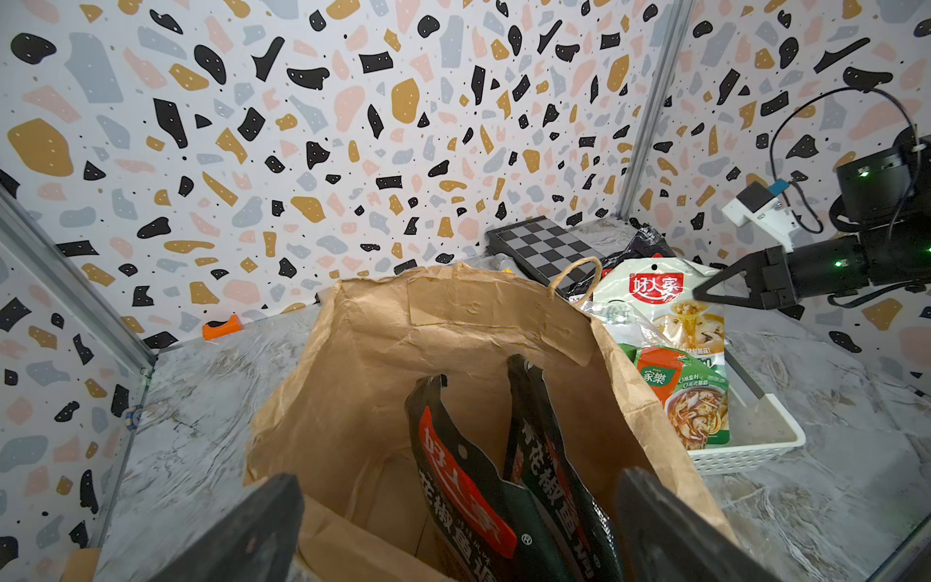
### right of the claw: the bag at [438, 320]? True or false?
False

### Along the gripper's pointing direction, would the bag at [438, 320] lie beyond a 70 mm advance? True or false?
True

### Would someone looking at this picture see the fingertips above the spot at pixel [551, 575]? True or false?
True

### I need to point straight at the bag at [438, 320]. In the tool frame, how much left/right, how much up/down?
Left by 18 mm, then down by 44 mm

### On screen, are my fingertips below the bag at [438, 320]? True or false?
True

